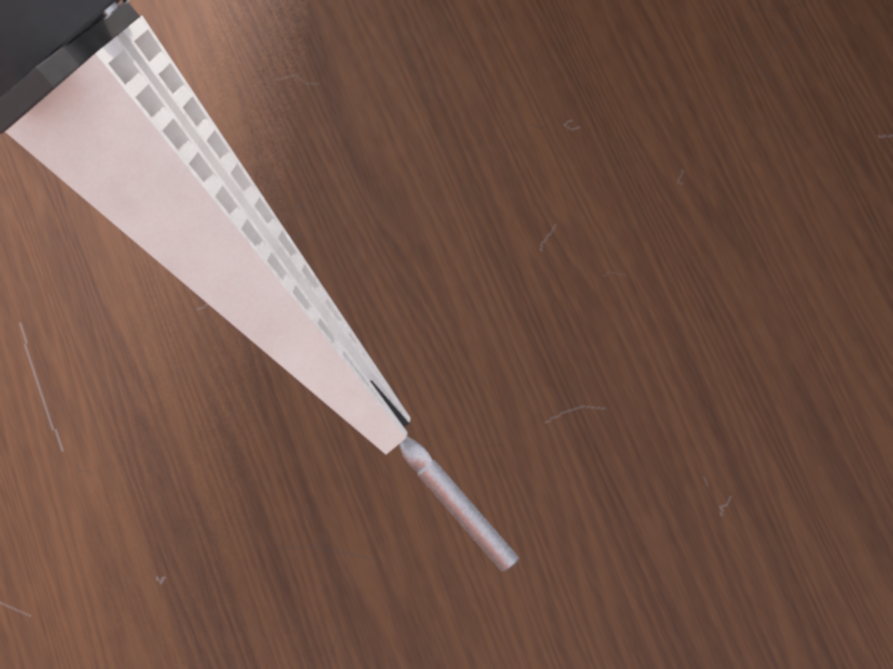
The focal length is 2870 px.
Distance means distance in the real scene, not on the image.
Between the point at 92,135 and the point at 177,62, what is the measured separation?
1.145 feet

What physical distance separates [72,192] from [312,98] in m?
0.089

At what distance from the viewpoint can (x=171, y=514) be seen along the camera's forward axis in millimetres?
894

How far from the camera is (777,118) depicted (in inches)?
38.45

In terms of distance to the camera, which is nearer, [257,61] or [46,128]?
[46,128]

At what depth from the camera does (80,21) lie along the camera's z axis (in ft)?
2.131

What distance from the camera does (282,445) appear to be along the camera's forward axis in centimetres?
90.7

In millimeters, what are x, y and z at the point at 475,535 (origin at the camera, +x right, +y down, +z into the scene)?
(7, 49, 695)

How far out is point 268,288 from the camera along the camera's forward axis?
2.182 ft

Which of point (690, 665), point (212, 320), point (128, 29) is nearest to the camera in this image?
point (128, 29)

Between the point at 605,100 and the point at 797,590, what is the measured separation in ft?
0.644

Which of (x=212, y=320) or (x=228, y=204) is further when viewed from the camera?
(x=212, y=320)

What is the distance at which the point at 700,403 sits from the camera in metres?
0.915

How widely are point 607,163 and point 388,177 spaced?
74 millimetres

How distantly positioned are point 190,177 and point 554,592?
0.270m

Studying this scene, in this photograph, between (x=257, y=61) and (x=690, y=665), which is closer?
(x=690, y=665)

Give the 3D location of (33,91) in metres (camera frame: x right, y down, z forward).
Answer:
(-0.088, -0.052, 0.612)

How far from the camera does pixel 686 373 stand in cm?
92.1

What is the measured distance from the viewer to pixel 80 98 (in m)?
0.642

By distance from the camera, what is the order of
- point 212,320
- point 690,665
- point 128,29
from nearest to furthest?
point 128,29
point 690,665
point 212,320

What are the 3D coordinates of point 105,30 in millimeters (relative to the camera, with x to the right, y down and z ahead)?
(-82, -74, 693)

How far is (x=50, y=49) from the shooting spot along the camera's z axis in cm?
64.8

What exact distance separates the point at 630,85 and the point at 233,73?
0.449 feet
